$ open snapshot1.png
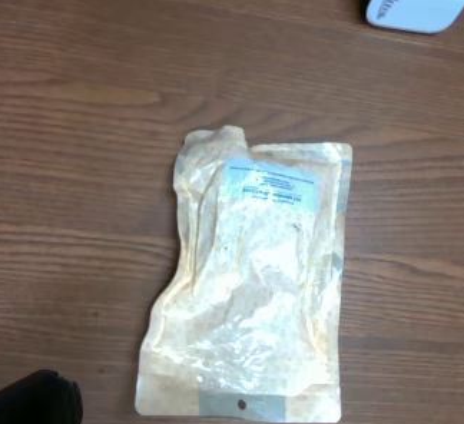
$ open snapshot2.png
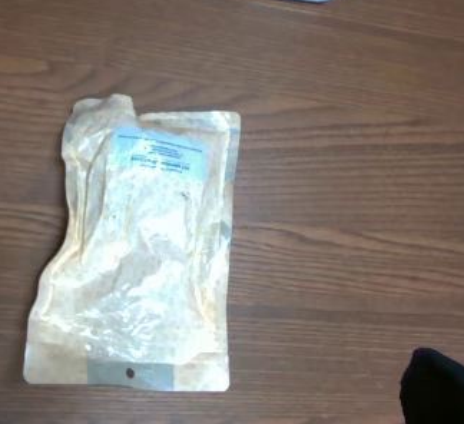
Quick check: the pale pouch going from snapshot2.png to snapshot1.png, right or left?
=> right
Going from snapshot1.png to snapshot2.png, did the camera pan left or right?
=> right
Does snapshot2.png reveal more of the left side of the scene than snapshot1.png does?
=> no
